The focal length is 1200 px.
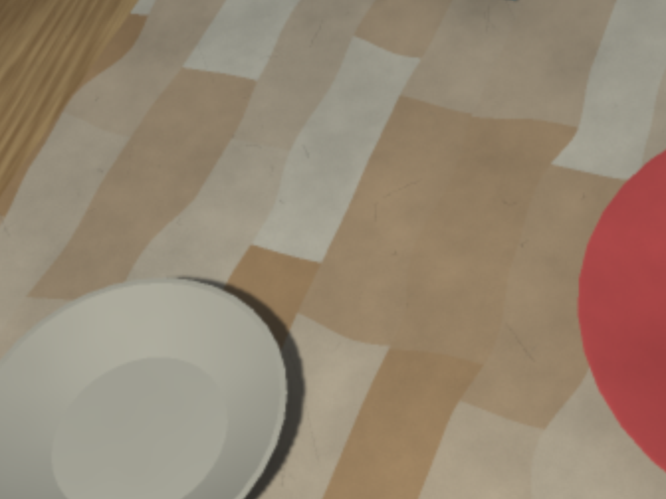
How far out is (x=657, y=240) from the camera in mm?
566

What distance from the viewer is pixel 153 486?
0.555m

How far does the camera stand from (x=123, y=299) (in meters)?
0.598

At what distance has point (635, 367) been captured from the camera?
1.727 feet

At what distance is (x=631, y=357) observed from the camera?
530 mm

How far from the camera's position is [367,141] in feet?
2.145

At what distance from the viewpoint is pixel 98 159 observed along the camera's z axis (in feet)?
2.243

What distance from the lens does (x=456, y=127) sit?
2.124ft

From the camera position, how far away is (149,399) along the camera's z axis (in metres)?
0.582
